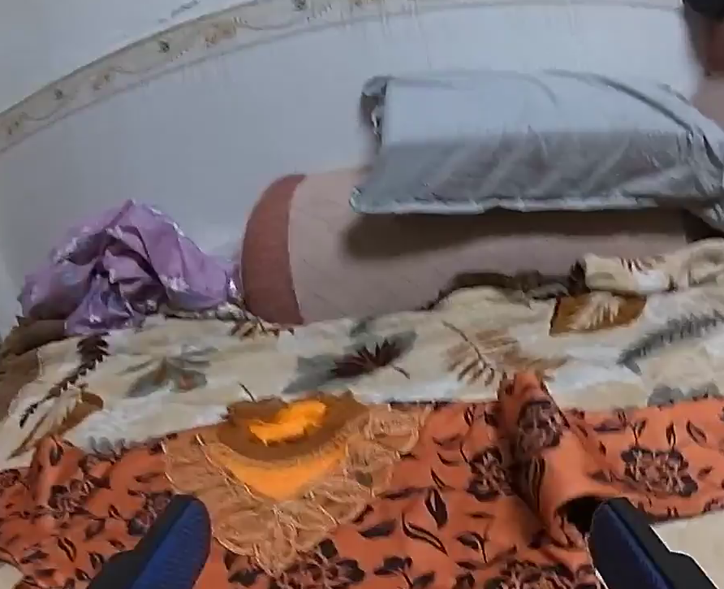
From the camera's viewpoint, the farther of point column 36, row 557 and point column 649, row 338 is point column 649, row 338.
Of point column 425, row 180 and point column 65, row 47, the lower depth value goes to point column 425, row 180.
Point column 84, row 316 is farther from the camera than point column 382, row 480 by 36 cm.
